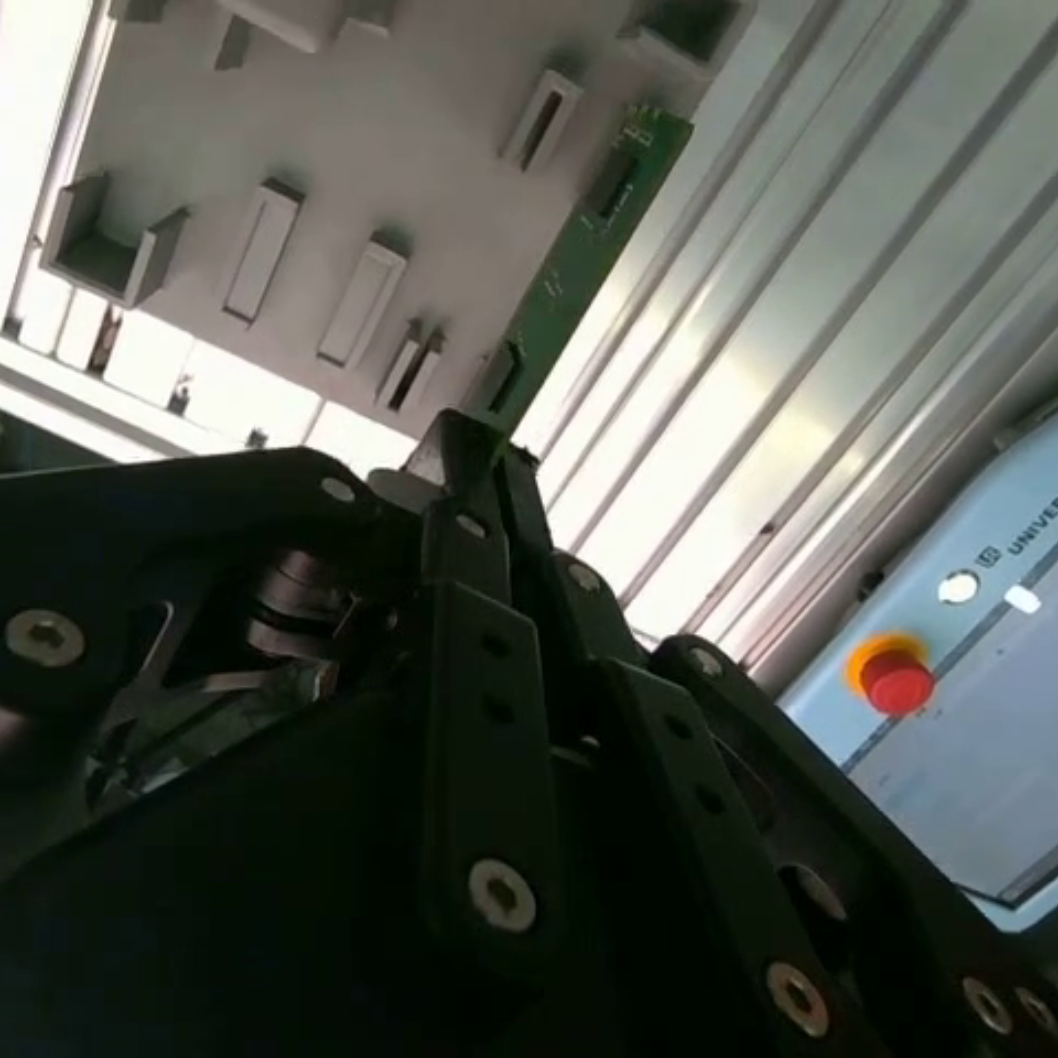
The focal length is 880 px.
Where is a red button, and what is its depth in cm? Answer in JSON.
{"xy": [898, 684], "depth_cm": 39.3}
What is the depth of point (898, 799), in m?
0.461
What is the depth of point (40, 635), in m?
0.072
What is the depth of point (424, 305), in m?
0.370
